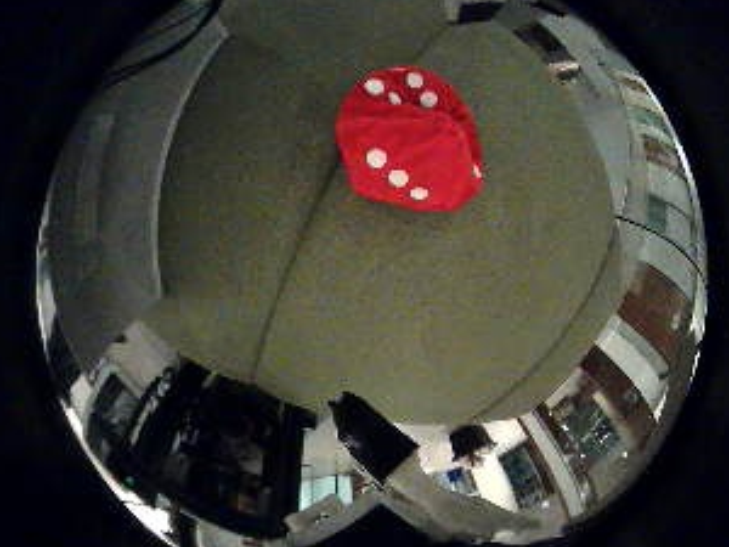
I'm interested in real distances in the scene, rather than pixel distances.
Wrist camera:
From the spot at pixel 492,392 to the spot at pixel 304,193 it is 0.515 meters.
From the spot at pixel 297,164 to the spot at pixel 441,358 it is 0.297 meters.
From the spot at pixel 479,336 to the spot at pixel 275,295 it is 0.279 meters.
